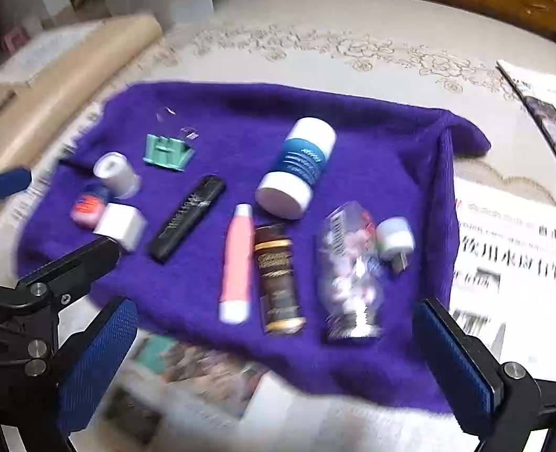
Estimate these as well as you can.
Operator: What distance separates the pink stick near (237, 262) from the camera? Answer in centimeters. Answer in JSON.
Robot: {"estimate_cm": 21.0}
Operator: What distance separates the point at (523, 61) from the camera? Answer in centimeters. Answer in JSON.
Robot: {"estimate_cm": 104.4}
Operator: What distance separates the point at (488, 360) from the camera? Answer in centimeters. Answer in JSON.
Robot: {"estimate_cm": 7.0}
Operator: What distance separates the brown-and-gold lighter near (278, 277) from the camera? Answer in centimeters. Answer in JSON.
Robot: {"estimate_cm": 20.3}
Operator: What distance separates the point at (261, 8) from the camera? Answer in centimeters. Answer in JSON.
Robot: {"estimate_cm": 145.8}
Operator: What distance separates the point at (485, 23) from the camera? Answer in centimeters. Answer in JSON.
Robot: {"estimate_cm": 124.2}
